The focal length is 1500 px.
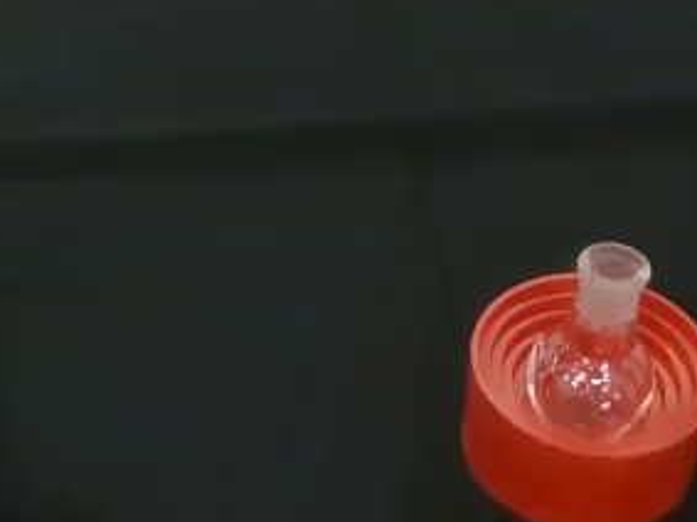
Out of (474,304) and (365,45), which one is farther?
(365,45)

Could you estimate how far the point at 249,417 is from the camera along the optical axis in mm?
621

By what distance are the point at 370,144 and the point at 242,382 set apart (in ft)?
0.550

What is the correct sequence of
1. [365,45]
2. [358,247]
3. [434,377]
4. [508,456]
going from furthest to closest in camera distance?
[365,45] → [358,247] → [434,377] → [508,456]

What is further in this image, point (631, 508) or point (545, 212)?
point (545, 212)

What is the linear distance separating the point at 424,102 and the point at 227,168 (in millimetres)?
113

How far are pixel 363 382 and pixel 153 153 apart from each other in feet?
0.580

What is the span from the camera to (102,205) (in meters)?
0.709

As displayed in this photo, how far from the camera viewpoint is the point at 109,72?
2.561 ft

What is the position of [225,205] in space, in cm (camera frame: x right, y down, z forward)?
(-5.9, -2.6, 71.2)

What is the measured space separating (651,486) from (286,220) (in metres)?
0.222

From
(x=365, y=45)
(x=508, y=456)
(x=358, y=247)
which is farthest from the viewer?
(x=365, y=45)

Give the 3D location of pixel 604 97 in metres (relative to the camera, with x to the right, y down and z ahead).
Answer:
(0.131, -0.084, 0.779)

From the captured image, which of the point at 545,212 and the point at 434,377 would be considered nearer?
the point at 434,377

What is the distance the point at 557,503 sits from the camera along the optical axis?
57.7 cm

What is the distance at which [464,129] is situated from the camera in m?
0.758

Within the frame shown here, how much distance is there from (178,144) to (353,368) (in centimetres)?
16.8

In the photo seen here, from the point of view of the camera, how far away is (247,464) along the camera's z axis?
0.604 meters

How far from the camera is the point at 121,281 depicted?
0.673 m

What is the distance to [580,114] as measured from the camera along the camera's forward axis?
768 mm

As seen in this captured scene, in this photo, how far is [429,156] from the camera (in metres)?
0.742

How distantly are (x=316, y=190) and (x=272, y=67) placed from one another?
0.323 ft

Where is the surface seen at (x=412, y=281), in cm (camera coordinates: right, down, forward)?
(2.9, 0.9, 68.0)
